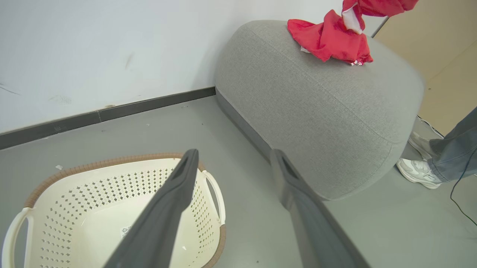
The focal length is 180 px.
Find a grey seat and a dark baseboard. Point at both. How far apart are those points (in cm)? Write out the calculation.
Grey seat: at (328, 111), depth: about 40.0 cm
Dark baseboard: at (35, 132), depth: about 42.8 cm
Difference in the image plane: about 70.2 cm
Depth difference = 42.8 - 40.0 = 2.8 cm
Distance = sqrt(difference in the image plane^2 + depth difference^2) = sqrt(70.2^2 + 2.8^2) = 70.3 cm
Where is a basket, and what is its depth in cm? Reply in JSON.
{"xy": [85, 206], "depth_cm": 35.8}
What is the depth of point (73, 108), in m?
0.45
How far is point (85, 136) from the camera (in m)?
0.49
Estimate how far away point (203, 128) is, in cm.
64.7
